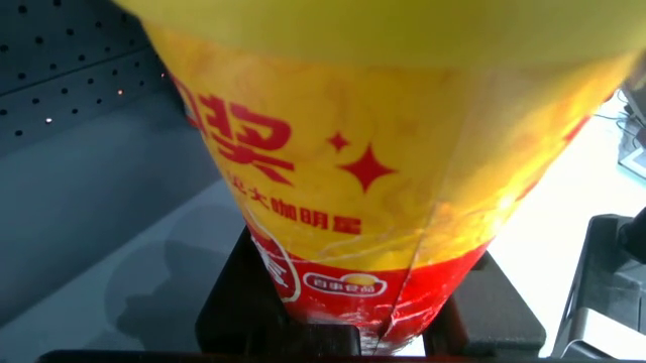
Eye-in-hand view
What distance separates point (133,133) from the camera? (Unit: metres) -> That's 0.33 metres.
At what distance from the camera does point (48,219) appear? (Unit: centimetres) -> It's about 25 centimetres away.
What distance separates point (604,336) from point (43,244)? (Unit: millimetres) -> approx 446 millimetres
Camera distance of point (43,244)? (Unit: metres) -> It's roughly 0.24 metres from the lens.
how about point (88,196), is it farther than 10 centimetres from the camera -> Yes.
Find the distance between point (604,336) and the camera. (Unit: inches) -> The camera is 11 inches from point (604,336).
